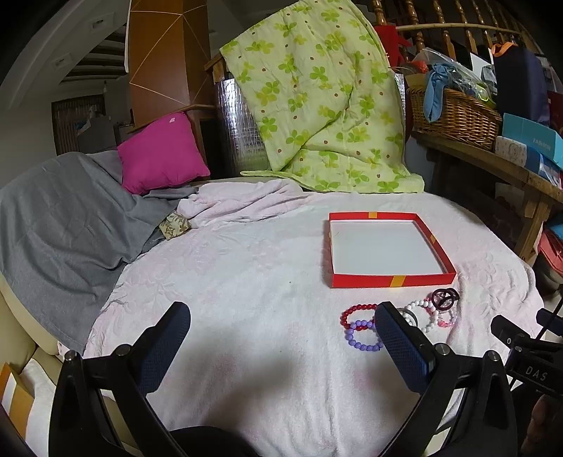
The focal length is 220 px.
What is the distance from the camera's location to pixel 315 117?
35.07 inches

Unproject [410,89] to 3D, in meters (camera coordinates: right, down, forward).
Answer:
(0.603, -0.708, 0.682)

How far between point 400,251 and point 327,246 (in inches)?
6.99

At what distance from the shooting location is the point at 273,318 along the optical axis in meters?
0.349

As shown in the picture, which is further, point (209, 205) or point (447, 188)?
point (447, 188)

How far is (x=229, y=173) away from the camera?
1193 millimetres

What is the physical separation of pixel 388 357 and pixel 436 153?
1224 millimetres

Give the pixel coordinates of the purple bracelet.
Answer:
(362, 335)

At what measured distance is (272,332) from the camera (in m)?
0.326

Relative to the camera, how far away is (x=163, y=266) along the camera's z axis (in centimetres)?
52.3

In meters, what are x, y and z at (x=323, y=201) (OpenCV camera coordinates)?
(0.153, -0.143, 0.752)

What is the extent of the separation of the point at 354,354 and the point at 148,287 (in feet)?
1.545

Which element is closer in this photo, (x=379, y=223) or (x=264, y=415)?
(x=264, y=415)

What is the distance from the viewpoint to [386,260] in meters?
0.423

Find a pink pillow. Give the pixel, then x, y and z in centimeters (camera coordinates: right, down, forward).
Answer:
(162, 154), at (-49.3, -36.1, 74.7)

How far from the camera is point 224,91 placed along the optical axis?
936 millimetres

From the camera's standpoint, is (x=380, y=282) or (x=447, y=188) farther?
(x=447, y=188)

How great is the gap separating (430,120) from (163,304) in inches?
40.32

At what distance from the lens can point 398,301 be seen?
0.334 metres
